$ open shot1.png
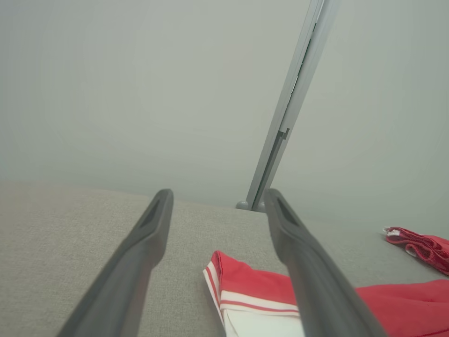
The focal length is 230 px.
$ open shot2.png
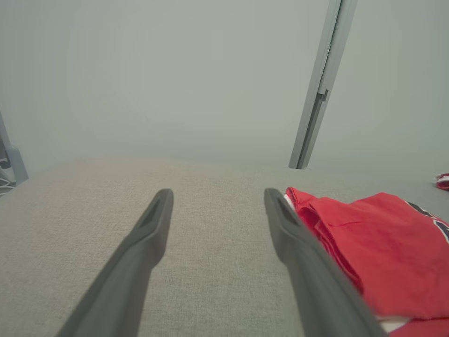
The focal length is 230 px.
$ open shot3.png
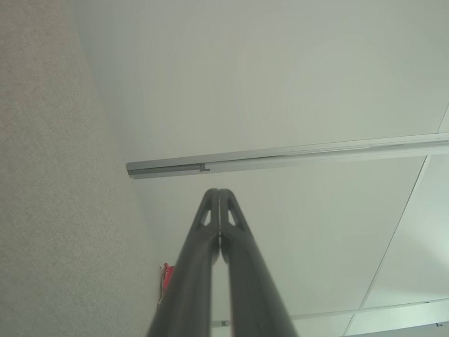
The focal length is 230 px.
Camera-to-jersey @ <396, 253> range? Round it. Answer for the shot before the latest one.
Maybe 21 centimeters.

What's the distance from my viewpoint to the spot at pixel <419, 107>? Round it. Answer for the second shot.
Somewhere near 71 centimeters.

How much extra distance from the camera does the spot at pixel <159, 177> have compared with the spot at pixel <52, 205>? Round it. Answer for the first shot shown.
Looks like 35 centimeters.

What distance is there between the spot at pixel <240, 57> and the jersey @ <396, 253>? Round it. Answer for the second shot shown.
Straight line: 60 centimeters.

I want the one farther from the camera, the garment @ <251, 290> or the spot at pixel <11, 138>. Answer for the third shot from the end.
The spot at pixel <11, 138> is deeper.

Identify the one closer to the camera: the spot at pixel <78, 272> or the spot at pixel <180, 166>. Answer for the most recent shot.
That would be the spot at pixel <78, 272>.

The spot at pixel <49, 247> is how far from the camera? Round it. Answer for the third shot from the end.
Roughly 25 centimeters from the viewpoint.

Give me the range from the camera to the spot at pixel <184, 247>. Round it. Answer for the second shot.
Somewhere near 25 centimeters.

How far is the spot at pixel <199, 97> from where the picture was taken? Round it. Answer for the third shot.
Approximately 64 centimeters.

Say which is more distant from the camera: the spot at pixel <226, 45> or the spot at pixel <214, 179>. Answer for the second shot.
The spot at pixel <226, 45> is farther.

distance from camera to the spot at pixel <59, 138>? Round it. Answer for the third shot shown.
23 centimeters from the camera.

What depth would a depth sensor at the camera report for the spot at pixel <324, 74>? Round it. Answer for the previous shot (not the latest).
The spot at pixel <324, 74> sits about 68 centimeters away.

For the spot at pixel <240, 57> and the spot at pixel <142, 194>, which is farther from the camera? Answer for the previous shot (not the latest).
The spot at pixel <240, 57> is the more distant one.

